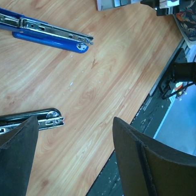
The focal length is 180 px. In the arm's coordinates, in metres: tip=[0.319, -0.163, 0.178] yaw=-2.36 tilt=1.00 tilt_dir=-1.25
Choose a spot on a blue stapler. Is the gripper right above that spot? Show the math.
Blue stapler: at (23, 24)
Spot straight below the gripper: (16, 106)
Gap right in the picture ≈ 0.001 m
Gap up in the picture ≈ 0.124 m
Picture right, in the arm's axes = (cos(yaw), sin(yaw)) = (cos(-2.36), sin(-2.36)) = (-0.710, -0.704)
Picture up, in the arm's axes = (-sin(yaw), cos(yaw)) = (0.704, -0.710)
Move = gap right * picture right + gap up * picture up = 0.001 * (-0.710, -0.704) + 0.124 * (0.704, -0.710) = (0.087, -0.089) m
Target = tip + move = (0.319, -0.163) + (0.087, -0.089) = (0.406, -0.252) m
Length of the move = sqrt(0.087^2 + (-0.089)^2) = 0.124 m
Lined up (within 0.02 m)? 0.124 >= 0.02, so no
